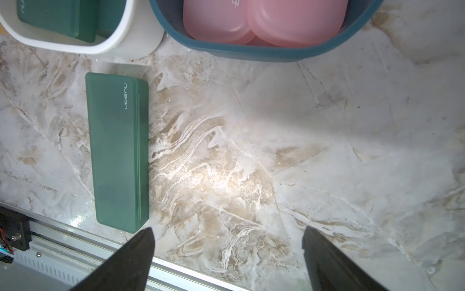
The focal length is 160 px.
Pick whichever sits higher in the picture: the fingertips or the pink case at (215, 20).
the pink case at (215, 20)
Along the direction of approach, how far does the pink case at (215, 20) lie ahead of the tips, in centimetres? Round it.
~11 centimetres
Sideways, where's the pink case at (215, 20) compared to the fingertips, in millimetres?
13 millimetres left
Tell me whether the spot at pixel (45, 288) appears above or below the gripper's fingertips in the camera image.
below
